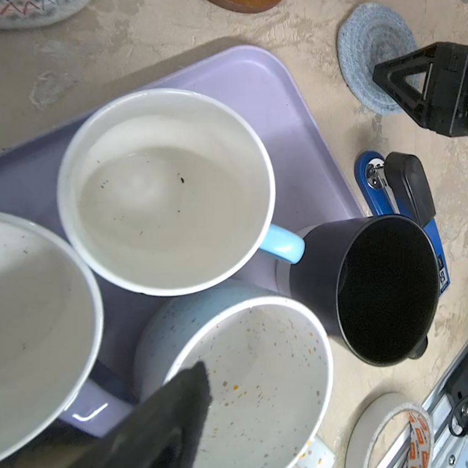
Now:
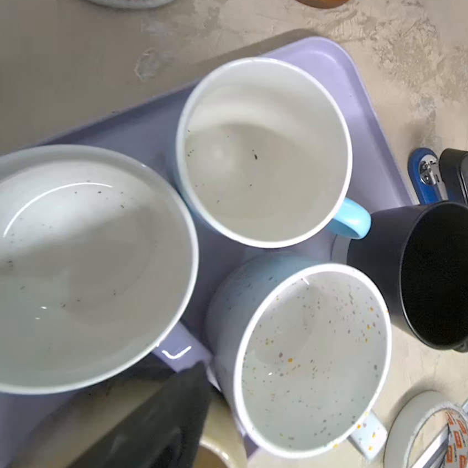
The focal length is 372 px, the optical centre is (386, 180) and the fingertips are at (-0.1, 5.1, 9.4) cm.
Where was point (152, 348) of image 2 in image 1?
[60, 412]
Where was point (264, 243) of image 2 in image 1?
[173, 291]
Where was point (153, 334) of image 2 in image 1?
[61, 396]
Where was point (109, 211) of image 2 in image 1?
[9, 258]
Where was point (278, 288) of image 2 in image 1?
[200, 332]
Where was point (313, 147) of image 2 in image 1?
[236, 172]
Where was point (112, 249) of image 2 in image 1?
[16, 300]
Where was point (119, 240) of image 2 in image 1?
[24, 288]
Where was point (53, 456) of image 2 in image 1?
out of view
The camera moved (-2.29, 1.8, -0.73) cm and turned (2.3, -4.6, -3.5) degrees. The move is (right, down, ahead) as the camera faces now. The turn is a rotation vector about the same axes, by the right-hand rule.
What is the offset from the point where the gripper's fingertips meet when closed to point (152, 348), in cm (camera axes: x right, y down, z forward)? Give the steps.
In image 1: (60, 412)
Lens distortion: small
With the camera's turn undone = (60, 412) rotated by (-2.3, 4.6, 3.5) degrees = (89, 398)
Shift in x = 89 - 152 = -63 px
Pixels from centre = 89 - 386 = -297 px
Depth = (focal length * move right - pixels from centre * move ahead) / shift = (372 * (-2.29) - (-297) * (-0.73)) / (-63) = (-851.88 - 216.81) / (-63) = -1068.69 / (-63) = 17.0 cm
Right of the camera: about -10.7 cm
Down from the camera: about 7.2 cm
From the fingertips = (right, down, depth) - fingertips = (-10.7, 7.2, 17.0) - (-0.1, 5.1, 9.4) = (-10.6, 2.1, 7.6) cm
Between the fingers? no
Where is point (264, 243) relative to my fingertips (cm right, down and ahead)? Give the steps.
In image 1: (173, 291)
Lens distortion: small
With the camera's turn undone = (173, 291) rotated by (-2.3, 4.6, 3.5) degrees = (202, 290)
Shift in x = 202 - 264 = -62 px
Pixels from centre = 202 - 386 = -184 px
Depth = (focal length * move right - pixels from centre * move ahead) / shift = (372 * (-2.29) - (-184) * (-0.73)) / (-62) = (-851.88 - 134.32) / (-62) = -986.2 / (-62) = 15.9 cm
Right of the camera: about -5.2 cm
Down from the camera: about 2.5 cm
From the fingertips = (right, down, depth) - fingertips = (-5.2, 2.5, 15.9) - (-0.1, 5.1, 9.4) = (-5.1, -2.6, 6.5) cm
Between the fingers? no
